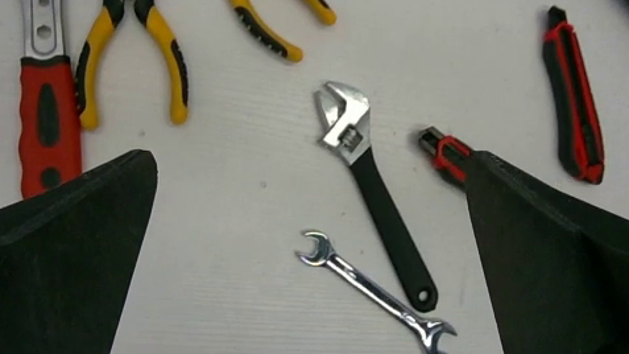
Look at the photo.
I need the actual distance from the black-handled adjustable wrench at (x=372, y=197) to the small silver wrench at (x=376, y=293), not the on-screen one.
7.1 centimeters

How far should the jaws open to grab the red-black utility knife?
3.3 centimeters

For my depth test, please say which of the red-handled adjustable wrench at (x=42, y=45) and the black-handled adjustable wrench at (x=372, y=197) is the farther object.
the black-handled adjustable wrench

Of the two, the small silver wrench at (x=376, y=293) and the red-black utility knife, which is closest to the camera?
the small silver wrench

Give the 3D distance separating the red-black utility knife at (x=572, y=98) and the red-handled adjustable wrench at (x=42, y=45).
41.6 centimeters

